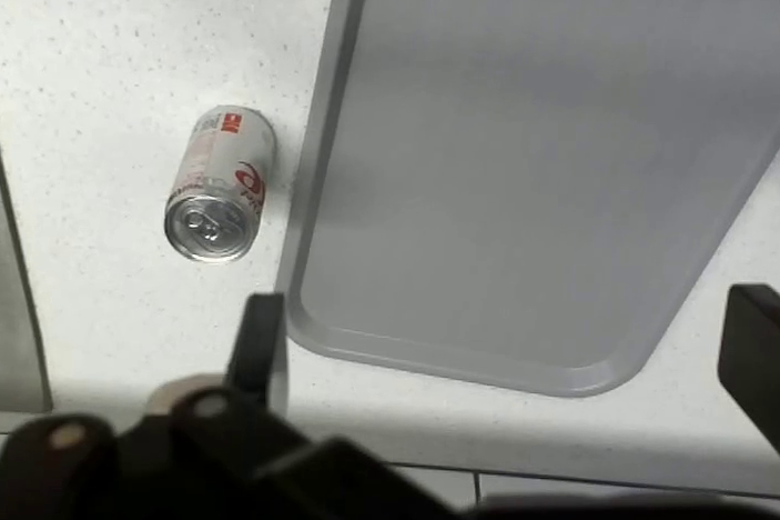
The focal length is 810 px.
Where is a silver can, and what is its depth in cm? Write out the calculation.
Pixel: (224, 173)
Endpoints: (179, 170), (264, 198)
Apparent size = √((264 - 179)² + (198 - 170)²) = 89 px
Real size ≈ 5.4 cm
Distance from the camera = focal length × real size / apparent size = 810 × 5.4 / 89 = 49.1 cm
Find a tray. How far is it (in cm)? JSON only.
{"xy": [577, 95], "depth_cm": 52.8}
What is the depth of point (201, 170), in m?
0.48
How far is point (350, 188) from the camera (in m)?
0.58
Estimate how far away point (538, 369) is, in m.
0.68
